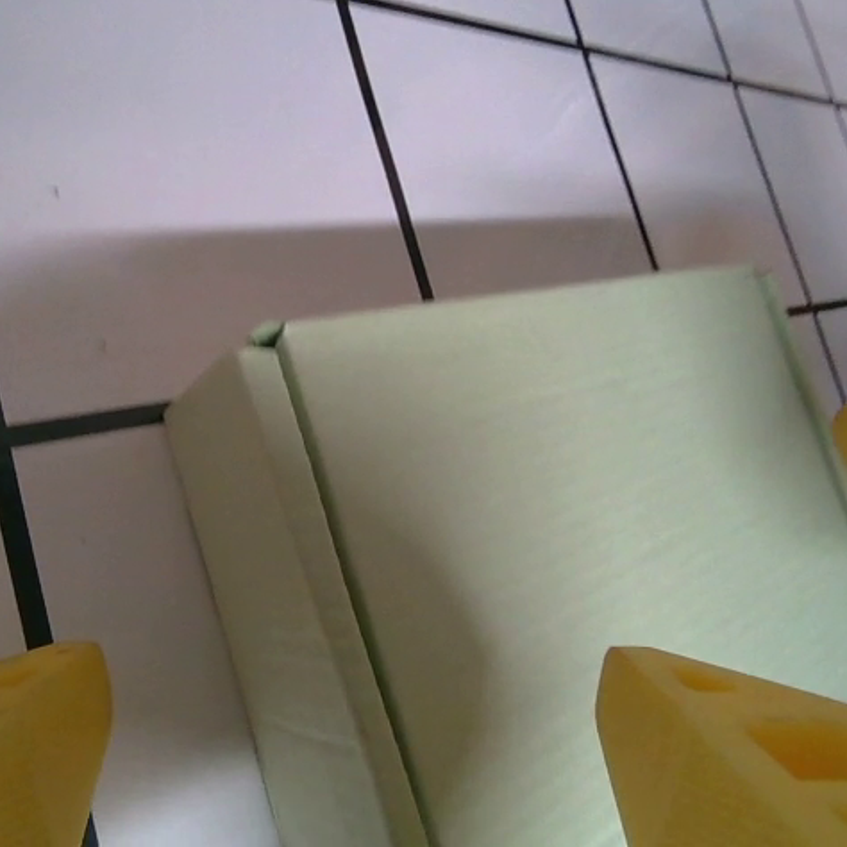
(1) tcp to the box at 451,499 along the approach axis, how far
In cm, please. A rough figure will do.
Solution: 2
(2) Looking at the image, is the box at 451,499 situated on the gripper's left or right?
Solution: right
